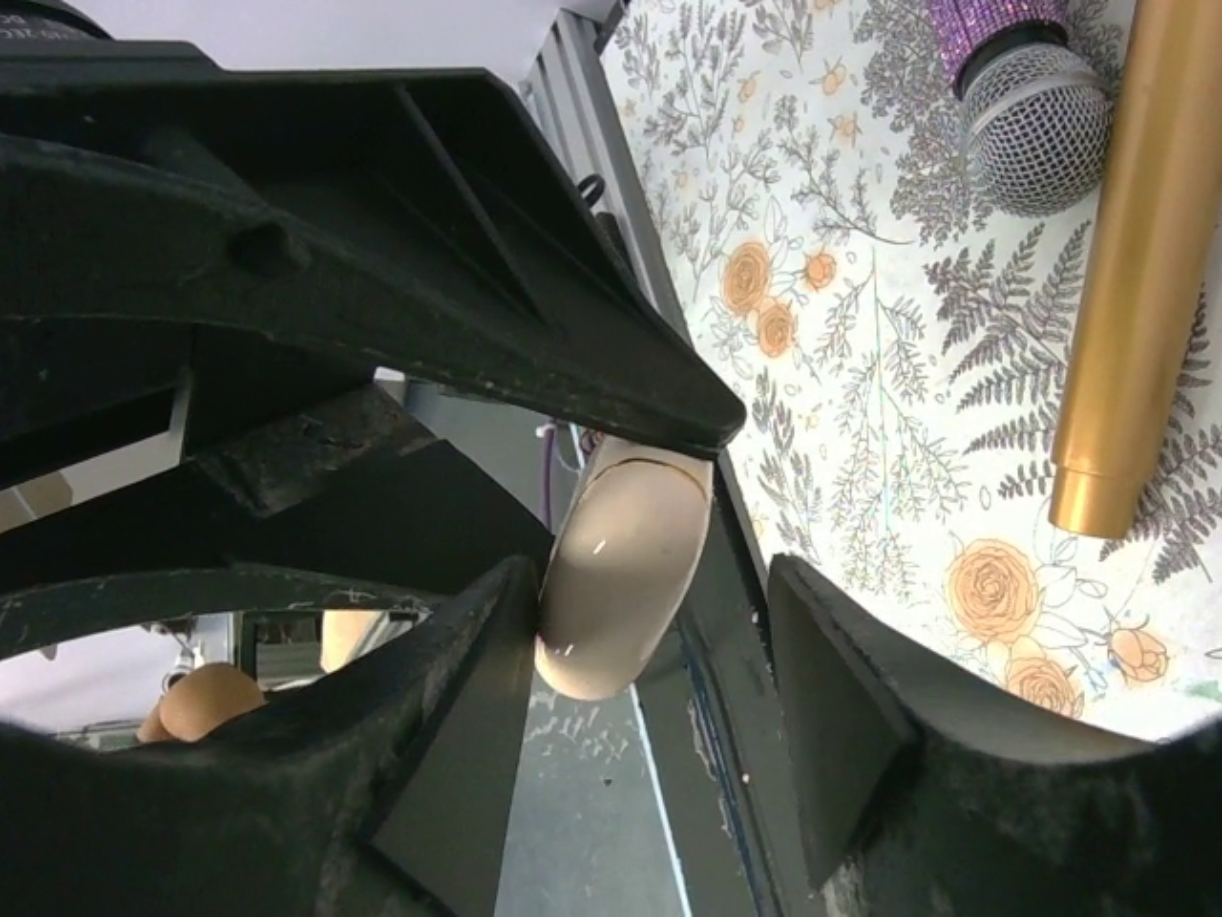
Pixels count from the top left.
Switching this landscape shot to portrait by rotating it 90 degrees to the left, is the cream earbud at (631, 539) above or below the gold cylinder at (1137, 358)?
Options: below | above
below
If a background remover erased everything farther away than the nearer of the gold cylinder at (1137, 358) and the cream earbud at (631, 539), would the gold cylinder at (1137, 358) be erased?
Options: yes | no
yes
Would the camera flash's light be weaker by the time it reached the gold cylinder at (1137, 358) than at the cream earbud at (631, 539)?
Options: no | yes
yes
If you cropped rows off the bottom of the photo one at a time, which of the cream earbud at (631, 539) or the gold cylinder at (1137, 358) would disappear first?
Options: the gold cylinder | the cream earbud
the cream earbud
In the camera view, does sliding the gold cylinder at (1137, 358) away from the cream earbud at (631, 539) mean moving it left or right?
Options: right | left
right
